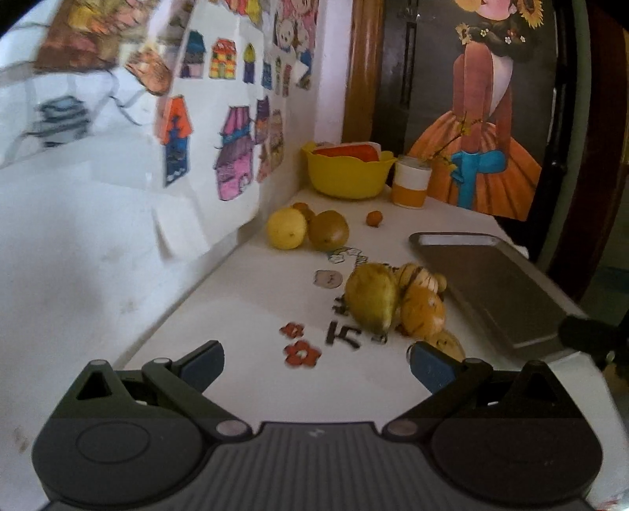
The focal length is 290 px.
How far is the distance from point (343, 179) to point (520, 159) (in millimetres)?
809

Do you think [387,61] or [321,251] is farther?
[387,61]

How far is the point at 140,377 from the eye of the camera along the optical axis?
0.081m

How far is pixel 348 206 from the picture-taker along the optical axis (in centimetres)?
57.3

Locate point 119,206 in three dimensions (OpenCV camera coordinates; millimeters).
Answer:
(-147, -49, 176)

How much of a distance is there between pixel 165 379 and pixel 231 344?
166 mm

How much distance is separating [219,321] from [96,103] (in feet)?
0.703

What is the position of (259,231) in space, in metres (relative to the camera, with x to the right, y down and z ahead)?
(-0.087, -0.063, 0.434)

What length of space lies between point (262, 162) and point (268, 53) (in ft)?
0.545

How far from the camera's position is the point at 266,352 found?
0.776 ft

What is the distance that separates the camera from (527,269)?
0.386m

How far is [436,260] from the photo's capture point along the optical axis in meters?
0.408

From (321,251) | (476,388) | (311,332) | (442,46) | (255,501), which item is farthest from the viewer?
(442,46)

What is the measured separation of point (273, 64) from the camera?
34.8 centimetres

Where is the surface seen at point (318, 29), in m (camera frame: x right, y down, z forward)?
(0.003, -0.562, 0.499)

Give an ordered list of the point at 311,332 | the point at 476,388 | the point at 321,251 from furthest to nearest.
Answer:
the point at 321,251
the point at 311,332
the point at 476,388

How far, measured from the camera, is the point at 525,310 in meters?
0.306

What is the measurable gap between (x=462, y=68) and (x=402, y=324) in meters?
0.943

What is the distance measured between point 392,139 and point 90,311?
947 mm

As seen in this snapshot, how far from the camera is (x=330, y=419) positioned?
18.7 cm

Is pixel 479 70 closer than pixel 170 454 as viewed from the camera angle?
No

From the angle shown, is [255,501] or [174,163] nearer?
[255,501]

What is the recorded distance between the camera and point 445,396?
0.235 ft
